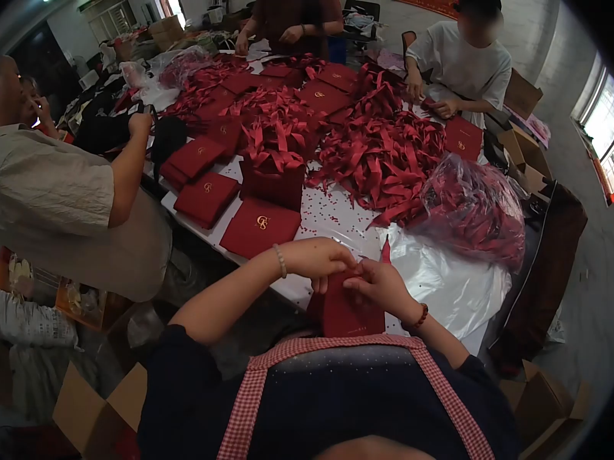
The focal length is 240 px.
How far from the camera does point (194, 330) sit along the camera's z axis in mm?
278

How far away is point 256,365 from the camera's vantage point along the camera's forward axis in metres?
0.23

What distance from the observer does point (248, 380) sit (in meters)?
0.21

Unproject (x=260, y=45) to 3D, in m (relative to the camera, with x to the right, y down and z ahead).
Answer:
(-0.341, -1.532, 1.468)

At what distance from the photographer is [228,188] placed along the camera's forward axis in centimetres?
58.1

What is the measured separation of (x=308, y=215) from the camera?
1.937 feet

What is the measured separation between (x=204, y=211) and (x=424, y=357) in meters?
0.55

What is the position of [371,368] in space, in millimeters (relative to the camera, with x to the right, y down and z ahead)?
(71, 145, 212)

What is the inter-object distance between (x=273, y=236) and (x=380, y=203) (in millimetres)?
287

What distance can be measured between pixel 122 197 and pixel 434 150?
2.580 ft

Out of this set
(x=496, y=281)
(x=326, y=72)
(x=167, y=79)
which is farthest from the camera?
(x=167, y=79)

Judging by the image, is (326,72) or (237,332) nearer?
(326,72)

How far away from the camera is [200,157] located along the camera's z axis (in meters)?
0.61

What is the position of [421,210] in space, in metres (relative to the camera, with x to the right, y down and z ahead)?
(0.275, -0.048, 0.517)

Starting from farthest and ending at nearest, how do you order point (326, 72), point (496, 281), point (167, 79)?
1. point (167, 79)
2. point (326, 72)
3. point (496, 281)

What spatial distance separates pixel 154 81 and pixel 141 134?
0.91 m

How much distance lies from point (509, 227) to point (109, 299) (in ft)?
5.91

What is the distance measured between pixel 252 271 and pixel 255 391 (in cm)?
15.6

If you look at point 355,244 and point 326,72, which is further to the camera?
point 326,72

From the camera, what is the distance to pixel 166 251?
594mm

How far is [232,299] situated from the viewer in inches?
11.72

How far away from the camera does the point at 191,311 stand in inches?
11.05
